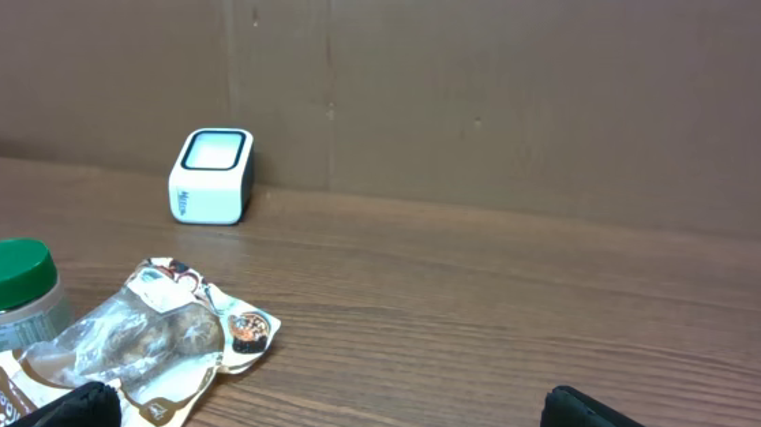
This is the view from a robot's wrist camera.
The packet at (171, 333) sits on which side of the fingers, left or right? Left, judging by the image.
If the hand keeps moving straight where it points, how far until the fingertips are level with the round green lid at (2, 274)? 19.2 cm ahead.
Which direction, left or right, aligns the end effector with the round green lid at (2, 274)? Left, as far as I can tell.
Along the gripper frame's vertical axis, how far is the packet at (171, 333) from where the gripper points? The TCP, moving up or down in the gripper's own frame to center on the packet at (171, 333), needs to go 12.6 cm down.
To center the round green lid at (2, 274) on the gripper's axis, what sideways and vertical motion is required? Move the gripper 22.9 cm left and 7.3 cm down.
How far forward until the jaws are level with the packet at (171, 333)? Estimated 19.8 cm.
